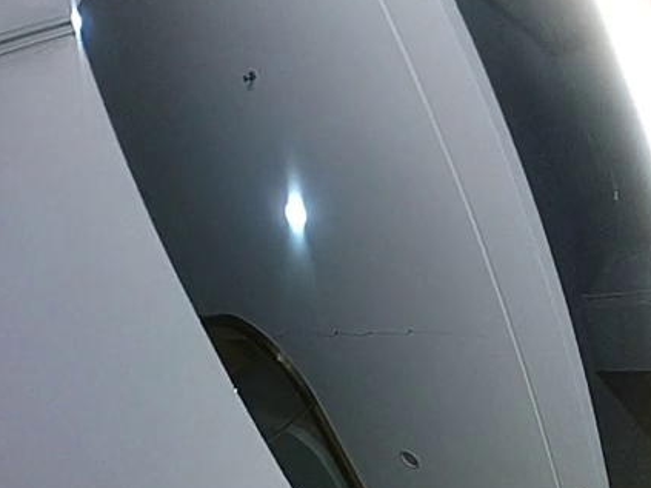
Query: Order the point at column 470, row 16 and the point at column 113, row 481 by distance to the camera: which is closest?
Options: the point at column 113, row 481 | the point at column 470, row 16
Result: the point at column 113, row 481
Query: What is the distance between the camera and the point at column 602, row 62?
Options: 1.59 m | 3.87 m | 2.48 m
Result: 1.59 m
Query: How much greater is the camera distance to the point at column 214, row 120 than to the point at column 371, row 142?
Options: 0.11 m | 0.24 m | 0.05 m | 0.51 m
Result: 0.51 m
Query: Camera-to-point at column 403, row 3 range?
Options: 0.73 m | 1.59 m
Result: 1.59 m
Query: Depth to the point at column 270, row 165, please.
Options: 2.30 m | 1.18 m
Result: 2.30 m
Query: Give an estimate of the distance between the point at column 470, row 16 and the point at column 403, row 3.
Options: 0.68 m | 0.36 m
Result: 0.36 m
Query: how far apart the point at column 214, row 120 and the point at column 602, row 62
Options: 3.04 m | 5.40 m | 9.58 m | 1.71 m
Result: 1.71 m
